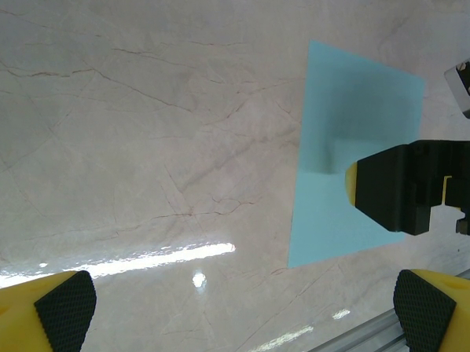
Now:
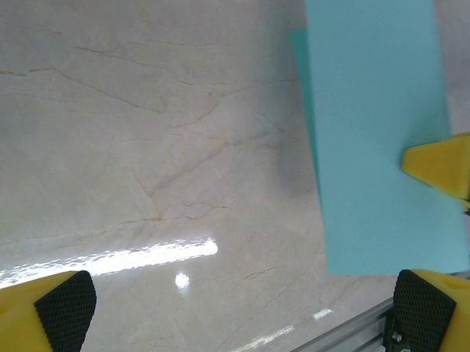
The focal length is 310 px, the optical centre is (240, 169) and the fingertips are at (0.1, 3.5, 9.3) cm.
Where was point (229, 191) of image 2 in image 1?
[256, 187]
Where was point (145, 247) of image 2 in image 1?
[176, 241]
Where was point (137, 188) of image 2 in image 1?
[170, 184]
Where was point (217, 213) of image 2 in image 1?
[244, 209]
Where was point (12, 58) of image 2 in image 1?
[57, 60]
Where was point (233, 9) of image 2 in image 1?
[259, 9]
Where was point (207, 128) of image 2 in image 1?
[235, 125]
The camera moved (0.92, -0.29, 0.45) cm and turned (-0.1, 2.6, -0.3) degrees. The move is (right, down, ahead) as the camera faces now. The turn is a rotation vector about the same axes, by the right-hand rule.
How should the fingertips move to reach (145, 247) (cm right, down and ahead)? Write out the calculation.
Match in image 1: (176, 241)
Lens distortion: small
Without the rotation = (176, 241) rotated by (0.1, -2.6, 0.3) degrees = (161, 241)
Parallax in x = 161 - 145 = 16 px
Pixels from centre = 161 - 240 = -79 px
Depth = (focal length * move right - pixels from centre * move ahead) / parallax = (310 * 0.92 - (-79) * 0.45) / 16 = (285.2 - (-35.55)) / 16 = 320.75 / 16 = 20.0 cm
Right of the camera = (x - centre x) * depth / focal length = (145 - 240) * 20.0 / 310 = -6.1 cm
Down from the camera = (y - centre y) * depth / focal length = (247 - 169) * 20.0 / 310 = 5.0 cm
From the fingertips = (right, down, depth) - fingertips = (-6.1, 5.0, 20.0) - (0.1, 3.5, 9.3) = (-6.2, 1.5, 10.7) cm
Would the fingertips close on that exact spot? no
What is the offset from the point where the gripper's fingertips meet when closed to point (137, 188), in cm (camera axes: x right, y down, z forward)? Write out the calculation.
Match in image 1: (170, 184)
Lens distortion: small
Without the rotation = (170, 184) rotated by (0.1, -2.6, 0.3) degrees = (155, 183)
Parallax in x = 155 - 137 = 18 px
Pixels from centre = 155 - 240 = -85 px
Depth = (focal length * move right - pixels from centre * move ahead) / parallax = (310 * 0.92 - (-85) * 0.45) / 18 = (285.2 - (-38.25)) / 18 = 323.45 / 18 = 18.0 cm
Right of the camera = (x - centre x) * depth / focal length = (137 - 240) * 18.0 / 310 = -6.0 cm
Down from the camera = (y - centre y) * depth / focal length = (188 - 169) * 18.0 / 310 = 1.1 cm
From the fingertips = (right, down, depth) - fingertips = (-6.0, 1.1, 18.0) - (0.1, 3.5, 9.3) = (-6.1, -2.4, 8.7) cm
Would the fingertips close on that exact spot? no
